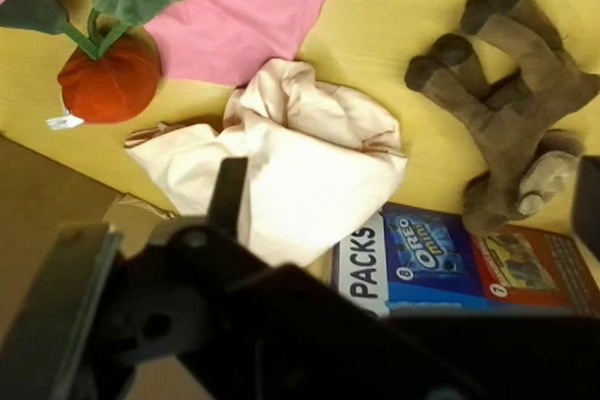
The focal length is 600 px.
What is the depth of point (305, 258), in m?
0.552
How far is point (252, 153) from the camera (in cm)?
51.8
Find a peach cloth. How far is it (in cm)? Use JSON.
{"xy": [310, 173], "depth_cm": 50.8}
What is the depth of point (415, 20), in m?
0.503
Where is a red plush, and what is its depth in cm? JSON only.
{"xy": [111, 80], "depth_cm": 48.1}
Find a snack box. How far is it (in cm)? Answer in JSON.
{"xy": [432, 258], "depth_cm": 53.2}
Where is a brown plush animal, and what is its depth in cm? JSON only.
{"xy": [520, 98], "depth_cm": 47.7}
